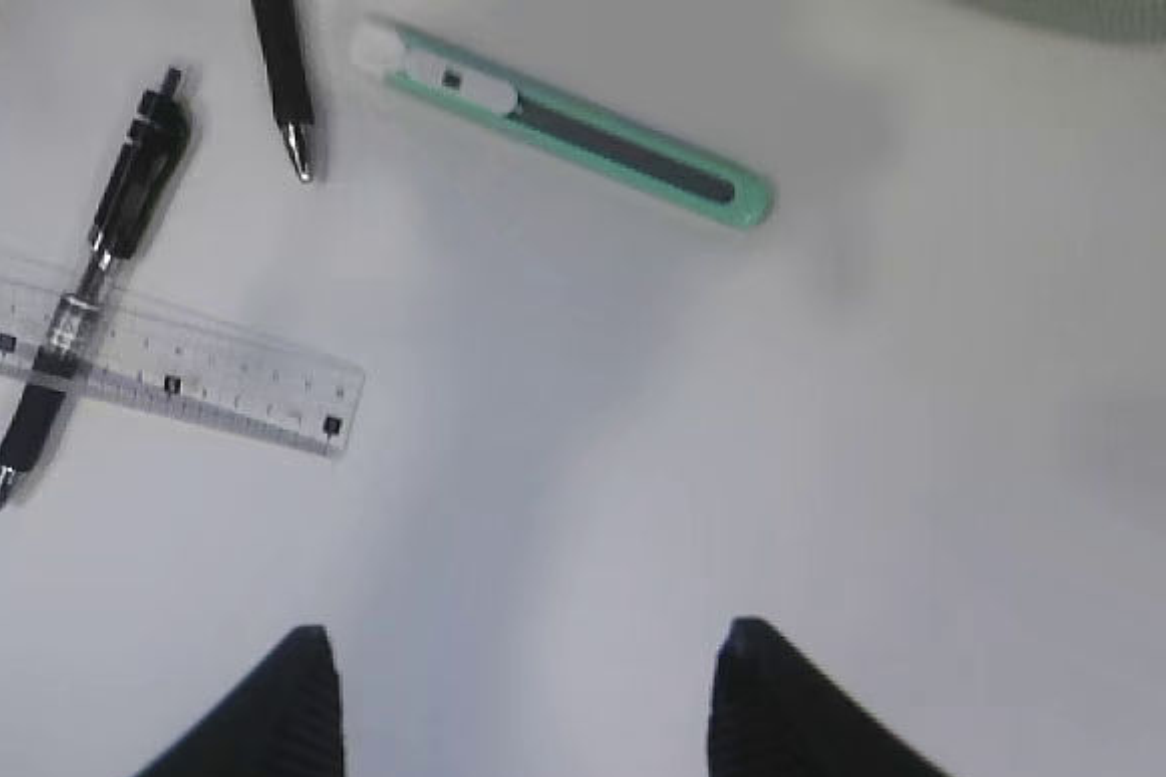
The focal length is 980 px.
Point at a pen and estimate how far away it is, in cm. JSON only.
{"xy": [159, 129], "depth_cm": 29.4}
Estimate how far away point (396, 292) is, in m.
0.304
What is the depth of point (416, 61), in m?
0.288
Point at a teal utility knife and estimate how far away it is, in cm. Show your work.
Position in the image: (436, 71)
Endpoints: (354, 38), (768, 211)
Size in pixels = sqrt((768 - 354)^2 + (211 - 38)^2) = 449 px
Actual size ≈ 13.2 cm
Distance = focal length * actual size / size in pixels = 980 * 13.2 / 449 = 28.8 cm
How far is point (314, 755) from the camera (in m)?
0.104
